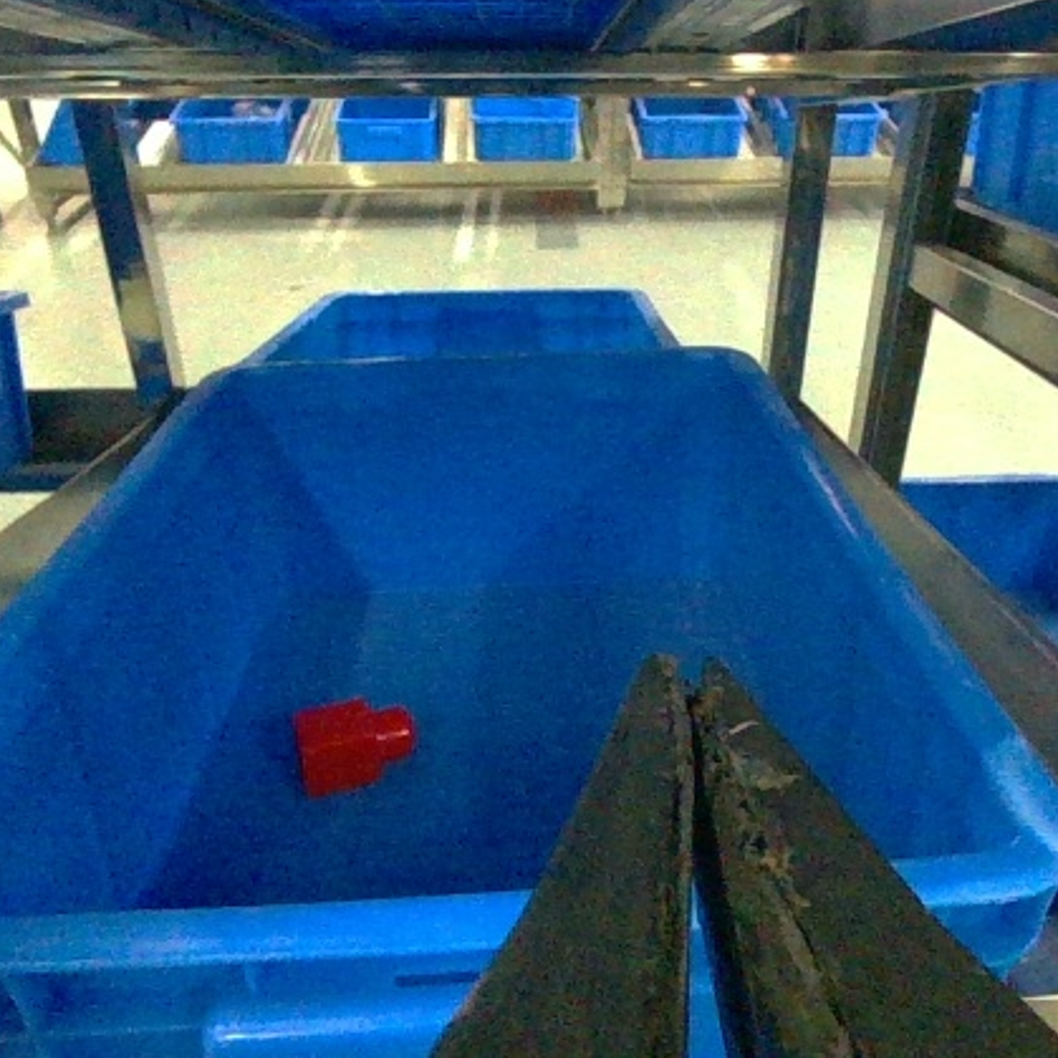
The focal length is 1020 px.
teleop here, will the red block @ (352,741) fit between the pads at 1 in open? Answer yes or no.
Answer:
no
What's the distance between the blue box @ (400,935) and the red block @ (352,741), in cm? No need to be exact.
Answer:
roughly 29 cm
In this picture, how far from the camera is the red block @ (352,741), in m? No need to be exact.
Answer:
roughly 0.51 m
